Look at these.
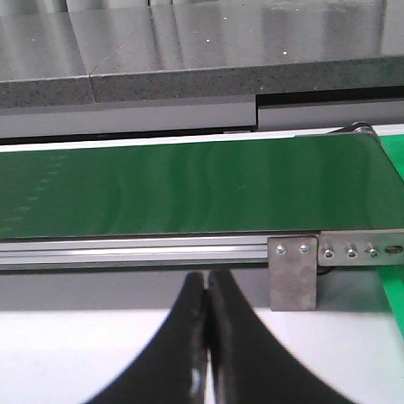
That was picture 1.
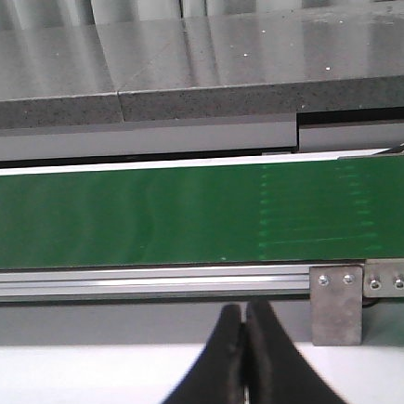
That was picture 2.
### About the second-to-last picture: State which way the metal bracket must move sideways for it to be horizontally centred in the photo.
Left.

